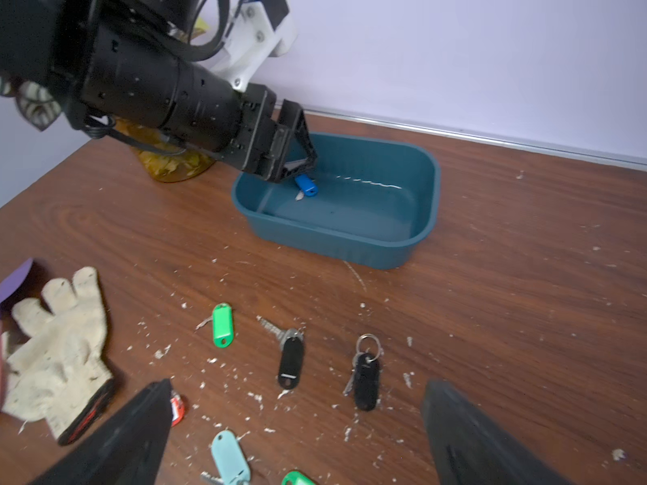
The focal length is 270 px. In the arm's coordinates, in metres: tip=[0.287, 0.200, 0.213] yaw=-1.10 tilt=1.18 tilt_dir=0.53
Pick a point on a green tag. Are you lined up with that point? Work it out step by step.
Green tag: pixel (221, 314)
Going straight down, the gripper lands at: (315, 458)
Offset right in the image ≈ -0.104 m
Offset up in the image ≈ 0.133 m
Image right, in the arm's axes = (cos(yaw), sin(yaw)) = (cos(-1.10), sin(-1.10)) = (0.454, -0.891)
Image up, in the arm's axes = (-sin(yaw), cos(yaw)) = (0.891, 0.454)
Move = offset right × image right + offset up × image up = -0.104 × (0.454, -0.891) + 0.133 × (0.891, 0.454) = (0.071, 0.153) m
Goal = tip + move = (0.287, 0.200) + (0.071, 0.153) = (0.358, 0.353) m
Length of the move = √(0.071² + 0.153²) = 0.169 m
Lined up (within 0.02 m)? 0.169 ≥ 0.02, so no
